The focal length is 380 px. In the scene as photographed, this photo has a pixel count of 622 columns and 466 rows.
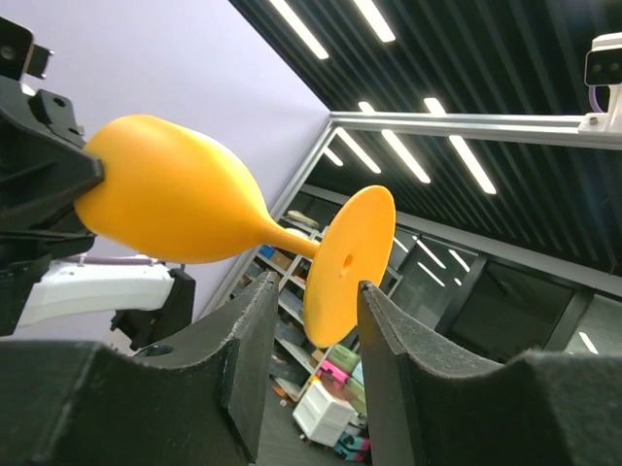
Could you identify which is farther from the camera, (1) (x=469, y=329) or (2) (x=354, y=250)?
(1) (x=469, y=329)

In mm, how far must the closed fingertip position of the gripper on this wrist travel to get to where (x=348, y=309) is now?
34

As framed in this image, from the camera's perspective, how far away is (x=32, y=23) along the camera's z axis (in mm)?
601

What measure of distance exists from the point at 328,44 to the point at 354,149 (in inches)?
63.46

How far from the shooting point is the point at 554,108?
81.85 inches

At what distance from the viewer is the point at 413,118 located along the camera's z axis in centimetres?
73.3

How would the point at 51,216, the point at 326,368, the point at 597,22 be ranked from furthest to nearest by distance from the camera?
the point at 326,368, the point at 597,22, the point at 51,216

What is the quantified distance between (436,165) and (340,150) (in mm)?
1438

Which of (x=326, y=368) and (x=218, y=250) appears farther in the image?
(x=326, y=368)

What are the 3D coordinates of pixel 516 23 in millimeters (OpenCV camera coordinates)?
(964, -1028, 1809)

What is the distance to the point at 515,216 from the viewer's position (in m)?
3.58

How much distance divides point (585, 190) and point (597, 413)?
314.7 cm

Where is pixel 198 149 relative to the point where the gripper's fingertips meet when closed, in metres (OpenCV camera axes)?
(-0.061, -0.064, 0.050)

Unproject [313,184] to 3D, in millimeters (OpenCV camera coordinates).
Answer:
(-58, -845, 6230)

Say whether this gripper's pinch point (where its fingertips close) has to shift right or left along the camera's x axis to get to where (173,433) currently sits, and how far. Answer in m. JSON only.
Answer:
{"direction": "left", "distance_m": 0.020}

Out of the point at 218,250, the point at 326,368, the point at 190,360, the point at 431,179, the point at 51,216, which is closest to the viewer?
the point at 190,360

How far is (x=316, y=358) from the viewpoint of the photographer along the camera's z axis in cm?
487.6

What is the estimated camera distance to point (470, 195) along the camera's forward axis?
3792 mm

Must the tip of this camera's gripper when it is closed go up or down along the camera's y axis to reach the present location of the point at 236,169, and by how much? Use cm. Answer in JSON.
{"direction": "up", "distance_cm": 5.5}

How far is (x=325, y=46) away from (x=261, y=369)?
3.22 m

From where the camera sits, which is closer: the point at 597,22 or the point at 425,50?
the point at 597,22

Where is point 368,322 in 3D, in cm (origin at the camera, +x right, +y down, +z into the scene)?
(1.4, 2.4, 10.5)

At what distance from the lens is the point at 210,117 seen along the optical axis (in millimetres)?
796

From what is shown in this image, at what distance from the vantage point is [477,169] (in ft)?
10.47

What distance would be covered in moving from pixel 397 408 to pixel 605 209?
11.076 ft

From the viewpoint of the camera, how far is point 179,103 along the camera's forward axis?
754 mm

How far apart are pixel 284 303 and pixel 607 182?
4.20 meters
